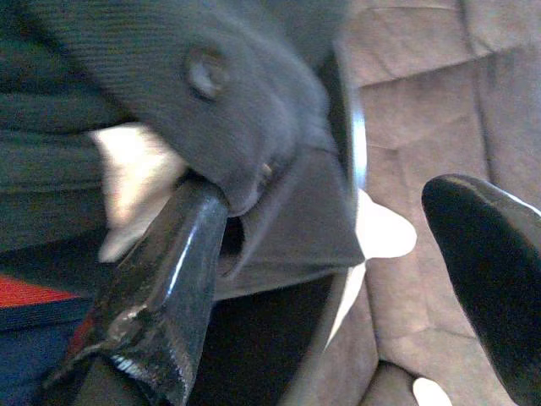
[request] So how much further back is the surface at (434, 68) than the surface at (161, 96), then?
A. 381 mm
B. 679 mm
[reply] B
[request] So how much further back is the surface at (435, 133) than the surface at (231, 84), then?
A. 677 mm
B. 1215 mm
[reply] A
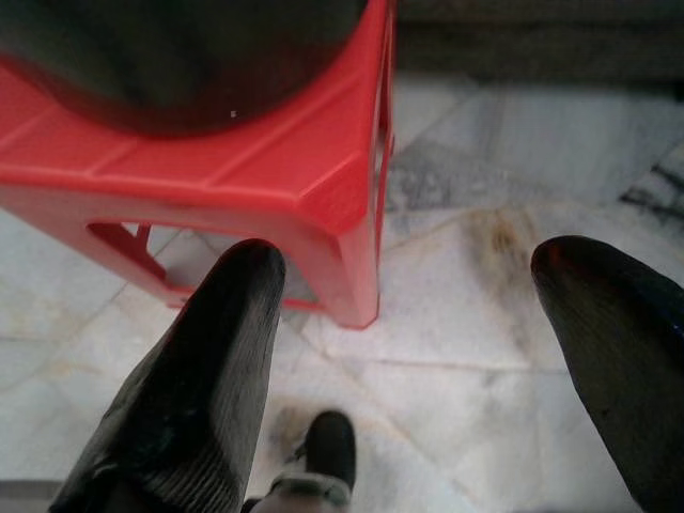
[request] So how much further back is the surface at (549, 83) than the surface at (138, 136), then?
A. 363 mm
B. 554 mm
[reply] B
